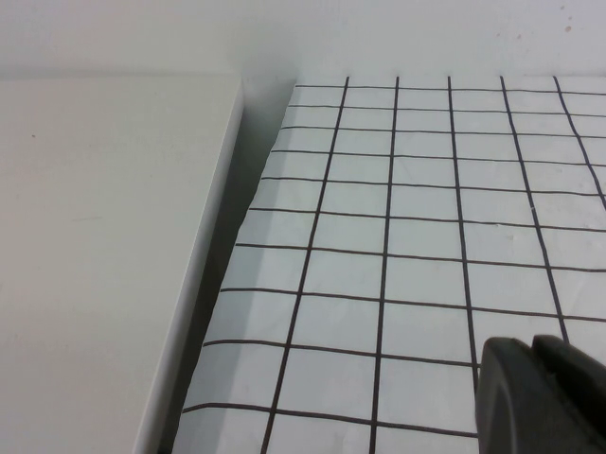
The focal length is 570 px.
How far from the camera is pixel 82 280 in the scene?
36.2 centimetres

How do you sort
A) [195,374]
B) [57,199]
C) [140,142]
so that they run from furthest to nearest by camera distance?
[140,142] → [57,199] → [195,374]

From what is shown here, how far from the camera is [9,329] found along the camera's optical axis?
1.089 feet

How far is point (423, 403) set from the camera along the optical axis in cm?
28.0

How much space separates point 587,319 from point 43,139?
1.486 feet

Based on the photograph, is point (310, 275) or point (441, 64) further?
point (441, 64)

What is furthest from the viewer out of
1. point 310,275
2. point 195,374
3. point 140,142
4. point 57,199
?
point 140,142

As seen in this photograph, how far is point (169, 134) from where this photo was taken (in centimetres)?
50.7

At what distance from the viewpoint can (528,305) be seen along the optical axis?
328 mm

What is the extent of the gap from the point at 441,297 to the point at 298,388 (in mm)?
104

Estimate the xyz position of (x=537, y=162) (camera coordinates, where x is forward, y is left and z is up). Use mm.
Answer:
(442, -180, 52)

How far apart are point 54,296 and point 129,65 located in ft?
1.065

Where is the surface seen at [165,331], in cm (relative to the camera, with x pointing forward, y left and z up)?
(32.8, 8.0, -5.9)

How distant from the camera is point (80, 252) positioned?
385 millimetres

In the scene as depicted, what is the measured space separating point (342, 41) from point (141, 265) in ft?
1.014

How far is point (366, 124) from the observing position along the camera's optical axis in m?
0.500

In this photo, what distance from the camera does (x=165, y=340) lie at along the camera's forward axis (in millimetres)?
323

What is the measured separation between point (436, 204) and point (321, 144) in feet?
0.397

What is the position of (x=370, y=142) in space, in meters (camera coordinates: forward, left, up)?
(0.478, -0.056, 0.074)

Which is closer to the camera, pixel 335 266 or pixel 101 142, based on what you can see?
pixel 335 266

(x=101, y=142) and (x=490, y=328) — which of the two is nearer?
(x=490, y=328)

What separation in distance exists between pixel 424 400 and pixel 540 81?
383mm

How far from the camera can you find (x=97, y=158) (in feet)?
1.571
